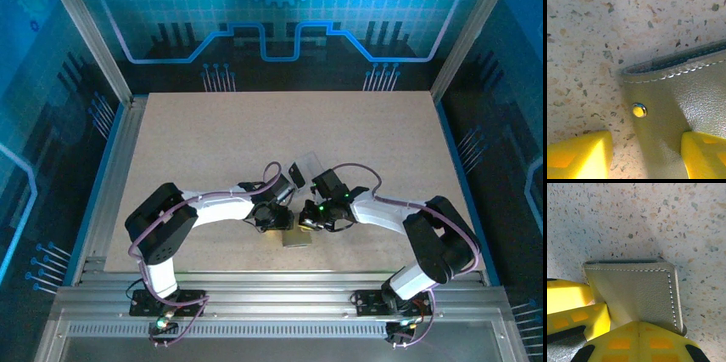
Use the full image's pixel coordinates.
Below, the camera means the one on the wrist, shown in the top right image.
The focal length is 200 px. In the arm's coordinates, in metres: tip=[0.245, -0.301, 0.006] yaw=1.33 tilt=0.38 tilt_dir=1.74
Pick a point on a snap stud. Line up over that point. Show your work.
Snap stud: at (639, 109)
Going straight down, the gripper lands at: (648, 138)
Error right in the picture: about -0.006 m
Error up in the picture: about 0.020 m
Picture right, in the arm's axes = (cos(yaw), sin(yaw)) = (cos(1.33), sin(1.33)) = (0.238, 0.971)
Picture up, in the arm's axes = (-sin(yaw), cos(yaw)) = (-0.971, 0.238)
Move = error right * picture right + error up * picture up = -0.006 * (0.238, 0.971) + 0.020 * (-0.971, 0.238) = (-0.021, -0.001) m
Target = tip + move = (0.245, -0.301) + (-0.021, -0.001) = (0.224, -0.302) m
Distance to move = sqrt((-0.021)^2 + (-0.001)^2) = 0.021 m
Lined up before the move (within 0.02 m)? 0.021 >= 0.02, so no
